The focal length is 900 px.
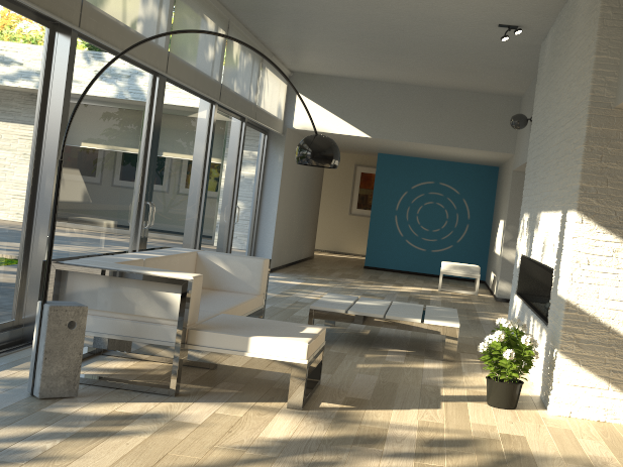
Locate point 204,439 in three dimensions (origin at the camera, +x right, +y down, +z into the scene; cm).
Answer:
(-49, 95, 420)

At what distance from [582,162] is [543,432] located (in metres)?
1.67

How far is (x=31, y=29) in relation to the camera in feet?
18.7

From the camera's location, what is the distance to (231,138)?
11.1 m

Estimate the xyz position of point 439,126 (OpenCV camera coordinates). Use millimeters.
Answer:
(1908, -1594, 13198)

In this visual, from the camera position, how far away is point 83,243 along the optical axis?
6.71 metres

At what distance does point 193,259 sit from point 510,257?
7206 millimetres

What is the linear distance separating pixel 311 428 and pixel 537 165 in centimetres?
429

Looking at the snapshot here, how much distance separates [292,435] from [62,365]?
1232mm

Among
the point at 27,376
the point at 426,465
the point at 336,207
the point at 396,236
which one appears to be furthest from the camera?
the point at 336,207

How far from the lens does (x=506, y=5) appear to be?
767 cm

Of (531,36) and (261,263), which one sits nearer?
(261,263)

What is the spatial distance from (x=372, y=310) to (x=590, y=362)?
2.34 m

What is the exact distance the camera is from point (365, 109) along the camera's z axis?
13.3 metres

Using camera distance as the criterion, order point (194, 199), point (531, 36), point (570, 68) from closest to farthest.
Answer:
point (570, 68)
point (531, 36)
point (194, 199)

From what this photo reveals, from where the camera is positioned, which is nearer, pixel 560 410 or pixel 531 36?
pixel 560 410

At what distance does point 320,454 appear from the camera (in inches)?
163

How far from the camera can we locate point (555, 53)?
7.68m

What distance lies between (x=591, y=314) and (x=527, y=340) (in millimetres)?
439

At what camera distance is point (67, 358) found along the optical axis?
15.3 ft

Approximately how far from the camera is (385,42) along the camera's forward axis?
10179 mm

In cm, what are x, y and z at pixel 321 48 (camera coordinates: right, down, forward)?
(13, -231, 1115)

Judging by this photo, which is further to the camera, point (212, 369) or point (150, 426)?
point (212, 369)
